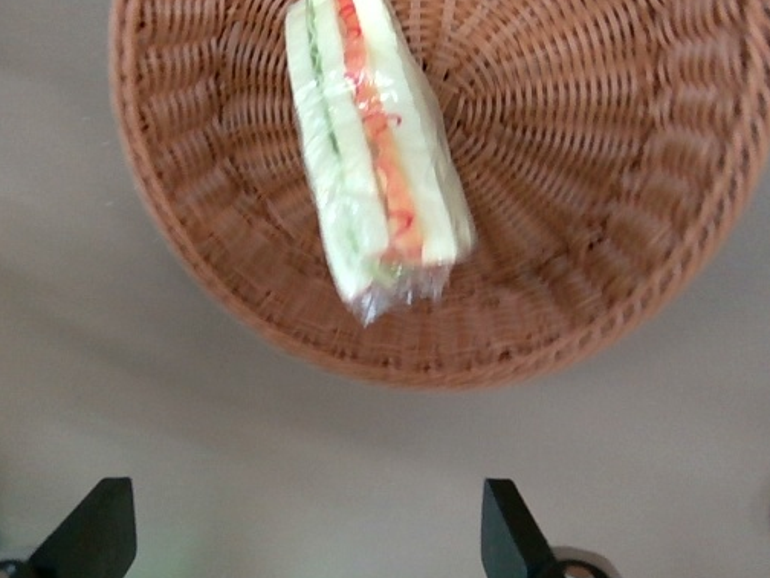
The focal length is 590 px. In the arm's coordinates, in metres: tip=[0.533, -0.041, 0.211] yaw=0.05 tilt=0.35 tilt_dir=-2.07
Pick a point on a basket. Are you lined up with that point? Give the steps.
Basket: at (598, 152)
Where the gripper would land: (398, 230)
Error right in the picture ≈ 0.102 m
Error up in the picture ≈ 0.051 m
Picture right, in the arm's axes = (cos(yaw), sin(yaw)) = (cos(0.05), sin(0.05)) = (0.999, 0.050)
Picture up, in the arm's axes = (-sin(yaw), cos(yaw)) = (-0.050, 0.999)
Move = error right × picture right + error up × picture up = 0.102 × (0.999, 0.050) + 0.051 × (-0.050, 0.999) = (0.099, 0.056) m
Goal = tip + move = (0.533, -0.041) + (0.099, 0.056) = (0.632, 0.015) m
Distance to move = √(0.099² + 0.056²) = 0.114 m
Lined up (within 0.02 m)? 0.114 ≥ 0.02, so no
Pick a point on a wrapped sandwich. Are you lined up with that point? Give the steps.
Wrapped sandwich: at (376, 136)
Where the gripper would land: (398, 230)
Error right in the picture ≈ 0.001 m
Error up in the picture ≈ 0.072 m
Picture right, in the arm's axes = (cos(yaw), sin(yaw)) = (cos(0.05), sin(0.05)) = (0.999, 0.050)
Picture up, in the arm's axes = (-sin(yaw), cos(yaw)) = (-0.050, 0.999)
Move = error right × picture right + error up × picture up = 0.001 × (0.999, 0.050) + 0.072 × (-0.050, 0.999) = (-0.003, 0.072) m
Goal = tip + move = (0.533, -0.041) + (-0.003, 0.072) = (0.530, 0.031) m
Distance to move = √((-0.003)² + 0.072²) = 0.072 m
Lined up (within 0.02 m)? 0.072 ≥ 0.02, so no
